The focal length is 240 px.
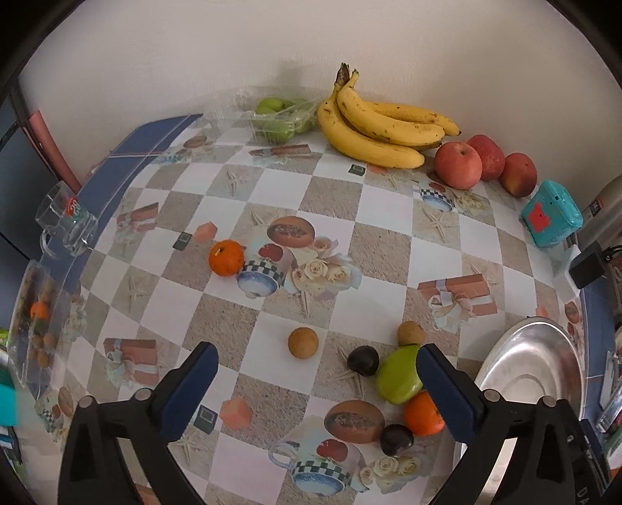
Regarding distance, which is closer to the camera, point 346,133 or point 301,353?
point 301,353

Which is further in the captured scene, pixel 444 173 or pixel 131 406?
pixel 444 173

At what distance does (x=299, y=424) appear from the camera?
0.17 metres

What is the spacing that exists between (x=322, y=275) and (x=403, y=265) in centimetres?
8.7

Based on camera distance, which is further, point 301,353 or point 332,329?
point 332,329

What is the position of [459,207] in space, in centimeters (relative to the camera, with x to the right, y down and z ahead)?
(19.7, -9.1, 27.4)

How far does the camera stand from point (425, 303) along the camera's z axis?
221mm

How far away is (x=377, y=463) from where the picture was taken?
0.511 ft

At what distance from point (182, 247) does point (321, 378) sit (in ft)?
0.70

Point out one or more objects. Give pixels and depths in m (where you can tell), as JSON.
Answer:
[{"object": "glass mug", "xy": [66, 220]}, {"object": "green mango", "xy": [397, 375], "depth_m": 0.164}, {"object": "brown fruit", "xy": [410, 333], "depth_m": 0.188}, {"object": "orange", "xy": [226, 257], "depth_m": 0.216}]

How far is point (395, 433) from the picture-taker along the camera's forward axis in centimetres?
15.4

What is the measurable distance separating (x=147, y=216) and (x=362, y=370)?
338 mm

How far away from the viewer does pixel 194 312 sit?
0.22m

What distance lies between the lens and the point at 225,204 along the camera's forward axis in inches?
10.96

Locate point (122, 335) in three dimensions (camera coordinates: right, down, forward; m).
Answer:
(-0.225, 0.072, 0.205)

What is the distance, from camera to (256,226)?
264mm

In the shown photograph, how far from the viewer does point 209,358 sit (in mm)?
93

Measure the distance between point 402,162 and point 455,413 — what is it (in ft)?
1.00
